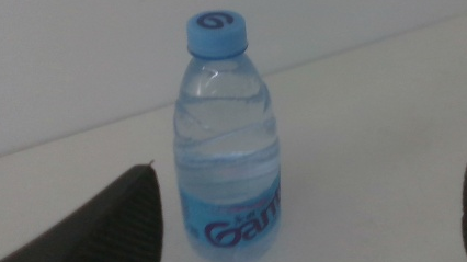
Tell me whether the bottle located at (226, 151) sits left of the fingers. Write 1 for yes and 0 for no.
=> 1
